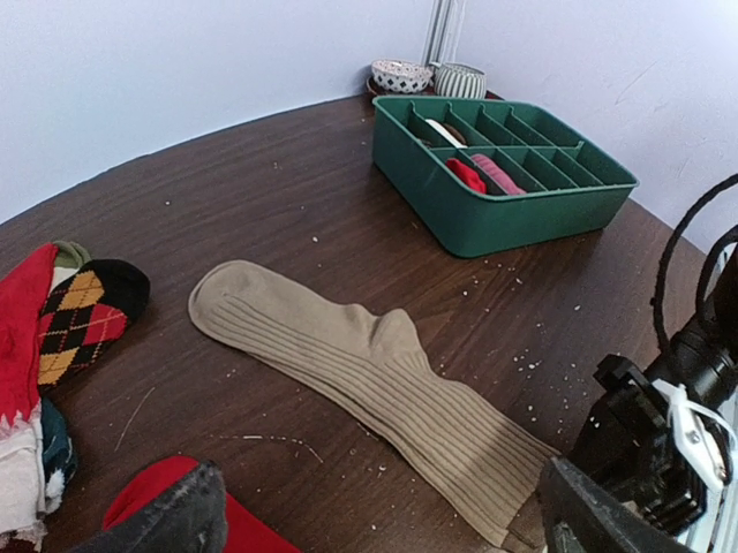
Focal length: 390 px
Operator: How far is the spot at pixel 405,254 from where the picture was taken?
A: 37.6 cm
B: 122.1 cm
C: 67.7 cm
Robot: A
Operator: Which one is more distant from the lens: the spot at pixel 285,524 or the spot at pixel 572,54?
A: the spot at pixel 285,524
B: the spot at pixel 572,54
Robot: B
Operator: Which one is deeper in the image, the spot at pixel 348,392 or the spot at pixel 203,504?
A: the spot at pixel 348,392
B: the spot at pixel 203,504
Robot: A
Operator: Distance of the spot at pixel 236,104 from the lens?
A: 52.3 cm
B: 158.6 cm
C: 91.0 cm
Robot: A
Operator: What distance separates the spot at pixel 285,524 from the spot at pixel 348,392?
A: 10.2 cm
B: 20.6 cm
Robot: A
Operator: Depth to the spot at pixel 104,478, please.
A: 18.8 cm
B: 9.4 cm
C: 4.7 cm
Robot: A
